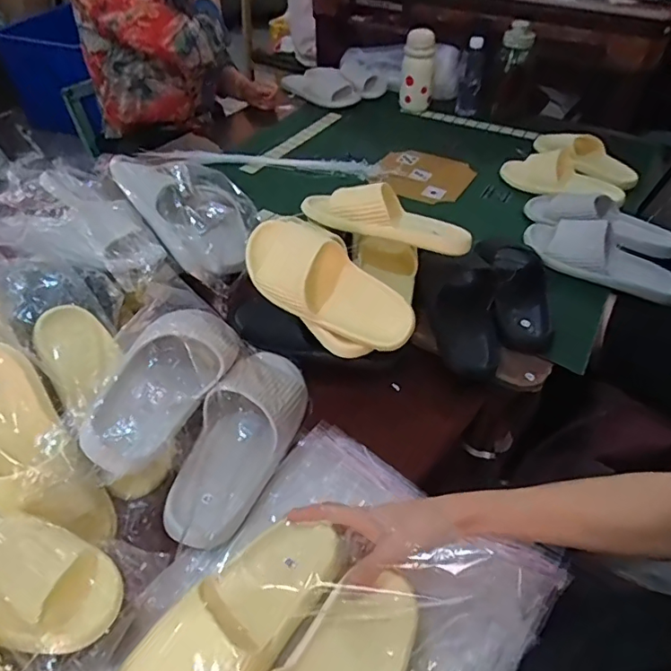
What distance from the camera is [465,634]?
0.441m

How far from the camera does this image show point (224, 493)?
1.880 feet

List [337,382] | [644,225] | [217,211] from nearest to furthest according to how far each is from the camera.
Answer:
[337,382] < [217,211] < [644,225]

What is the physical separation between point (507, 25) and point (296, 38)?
102.5 cm

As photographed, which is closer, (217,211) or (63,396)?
(63,396)

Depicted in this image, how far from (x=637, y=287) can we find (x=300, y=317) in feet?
1.932

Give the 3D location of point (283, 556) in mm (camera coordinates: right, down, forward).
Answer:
(-53, 223, 517)

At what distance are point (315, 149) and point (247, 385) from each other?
95.6 cm

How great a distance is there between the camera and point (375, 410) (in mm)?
726

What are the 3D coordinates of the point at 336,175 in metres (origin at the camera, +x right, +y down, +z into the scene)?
(0.003, -0.360, 1.151)

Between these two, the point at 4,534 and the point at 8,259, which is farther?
the point at 8,259

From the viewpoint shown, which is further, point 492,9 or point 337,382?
point 492,9

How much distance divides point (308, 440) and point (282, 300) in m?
0.180

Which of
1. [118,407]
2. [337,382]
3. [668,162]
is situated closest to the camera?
[118,407]

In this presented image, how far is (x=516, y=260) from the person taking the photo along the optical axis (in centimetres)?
85.6

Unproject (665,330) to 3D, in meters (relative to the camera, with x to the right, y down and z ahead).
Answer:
(0.535, -0.008, 0.831)

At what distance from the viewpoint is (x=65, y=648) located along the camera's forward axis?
40.9cm

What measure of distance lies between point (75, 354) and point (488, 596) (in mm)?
520

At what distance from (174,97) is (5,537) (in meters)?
1.204

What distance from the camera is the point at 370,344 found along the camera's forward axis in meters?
0.658

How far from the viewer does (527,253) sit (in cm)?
85.0

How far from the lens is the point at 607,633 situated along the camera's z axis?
39.6 centimetres

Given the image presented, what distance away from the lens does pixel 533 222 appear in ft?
3.328
